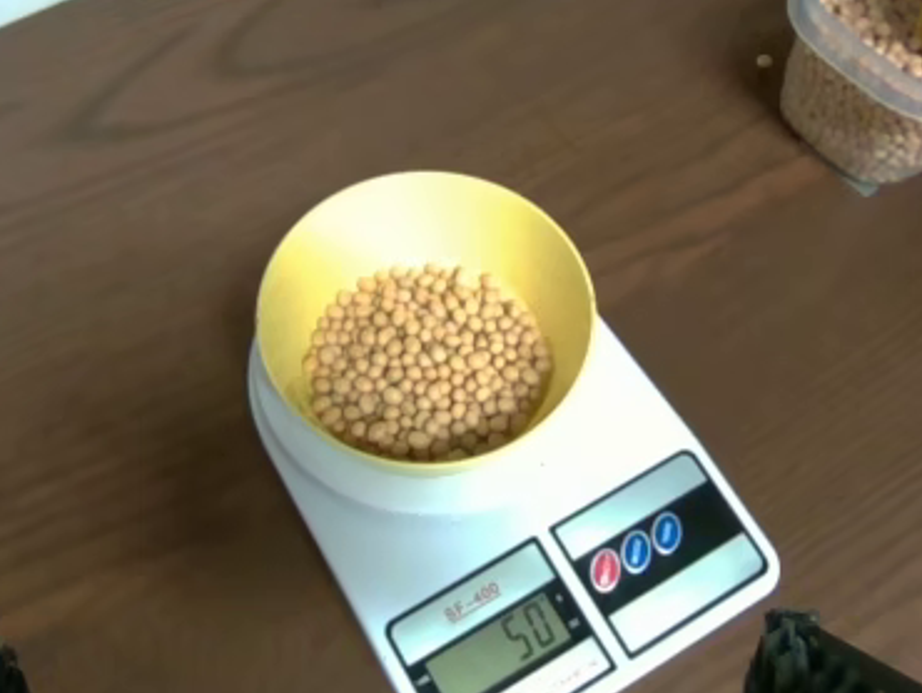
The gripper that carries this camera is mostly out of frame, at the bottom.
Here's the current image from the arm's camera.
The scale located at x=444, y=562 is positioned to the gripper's right.
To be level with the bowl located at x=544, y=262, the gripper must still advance 226 millimetres.
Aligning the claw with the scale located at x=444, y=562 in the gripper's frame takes 23 millimetres right and 123 millimetres down.
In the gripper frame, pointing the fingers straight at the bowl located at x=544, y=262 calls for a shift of 60 millimetres right and 21 millimetres down.
